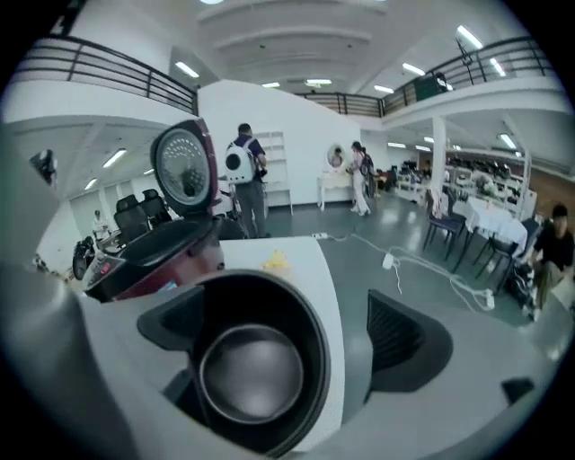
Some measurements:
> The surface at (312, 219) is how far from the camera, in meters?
It's roughly 2.667 meters from the lens.
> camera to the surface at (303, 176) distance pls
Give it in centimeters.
Roughly 322.0 centimeters from the viewpoint.
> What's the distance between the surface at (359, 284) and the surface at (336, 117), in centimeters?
Around 359.6 centimeters.
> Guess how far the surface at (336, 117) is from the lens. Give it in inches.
105.0 inches.
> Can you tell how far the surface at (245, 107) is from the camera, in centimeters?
Around 255.2 centimeters.
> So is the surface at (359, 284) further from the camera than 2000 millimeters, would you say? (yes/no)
No.
